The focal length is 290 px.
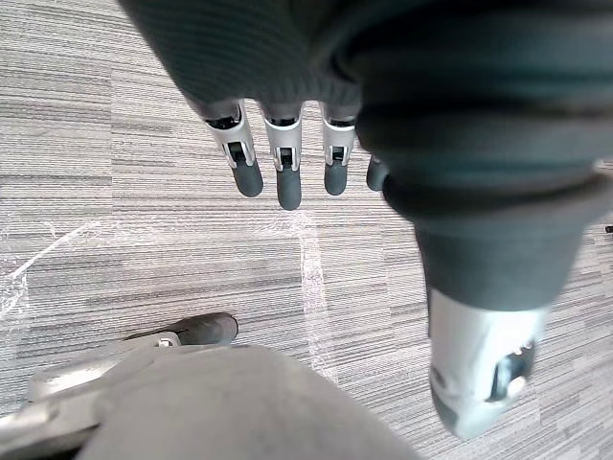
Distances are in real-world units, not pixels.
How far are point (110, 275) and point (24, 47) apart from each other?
1.442 ft

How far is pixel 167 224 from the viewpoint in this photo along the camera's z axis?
0.520 m

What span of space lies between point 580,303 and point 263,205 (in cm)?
105.6

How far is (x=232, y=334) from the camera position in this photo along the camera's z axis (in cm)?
51.4

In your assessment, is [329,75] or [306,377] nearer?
[329,75]

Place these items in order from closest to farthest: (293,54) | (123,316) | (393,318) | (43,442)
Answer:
(293,54)
(43,442)
(123,316)
(393,318)

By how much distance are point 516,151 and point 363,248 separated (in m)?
0.614

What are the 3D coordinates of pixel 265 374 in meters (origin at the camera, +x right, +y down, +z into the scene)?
(-0.023, 0.061, 0.128)

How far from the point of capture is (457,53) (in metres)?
0.043

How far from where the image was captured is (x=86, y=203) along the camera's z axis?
0.491 metres

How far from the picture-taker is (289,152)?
156mm

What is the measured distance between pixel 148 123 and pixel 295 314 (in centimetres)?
46.5

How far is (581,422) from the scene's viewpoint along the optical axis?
33.61 inches

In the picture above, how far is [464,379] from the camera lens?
0.058 meters

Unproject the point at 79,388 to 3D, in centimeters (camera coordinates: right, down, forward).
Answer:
(-12.3, 7.9, 14.8)

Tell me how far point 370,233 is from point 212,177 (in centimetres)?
36.2

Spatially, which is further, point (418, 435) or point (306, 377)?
point (418, 435)

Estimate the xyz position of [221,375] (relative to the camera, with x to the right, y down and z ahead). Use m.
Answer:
(-0.043, 0.062, 0.129)

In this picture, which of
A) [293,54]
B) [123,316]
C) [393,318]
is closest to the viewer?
[293,54]

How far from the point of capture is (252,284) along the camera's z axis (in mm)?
553

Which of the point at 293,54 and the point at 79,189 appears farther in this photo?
the point at 79,189

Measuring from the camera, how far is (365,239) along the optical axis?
0.660 meters

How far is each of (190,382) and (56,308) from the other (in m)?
0.484
